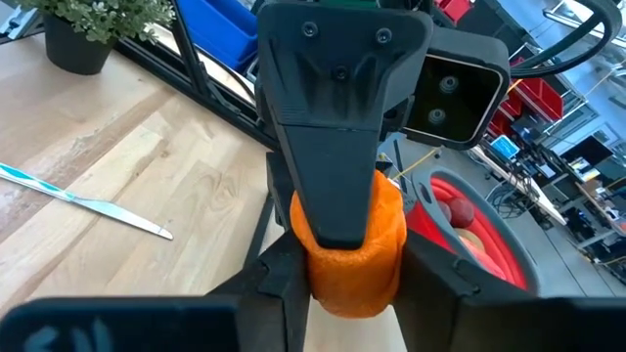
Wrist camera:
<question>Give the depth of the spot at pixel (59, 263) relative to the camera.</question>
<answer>11.5 inches</answer>
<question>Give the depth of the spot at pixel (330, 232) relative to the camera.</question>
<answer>3.1 inches</answer>
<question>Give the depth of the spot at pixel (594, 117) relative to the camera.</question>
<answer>183.5 inches</answer>
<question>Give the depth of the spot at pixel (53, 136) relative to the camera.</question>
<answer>14.4 inches</answer>
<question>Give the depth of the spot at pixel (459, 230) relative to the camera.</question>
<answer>17.3 inches</answer>
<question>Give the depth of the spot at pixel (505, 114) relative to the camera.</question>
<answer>179.9 inches</answer>
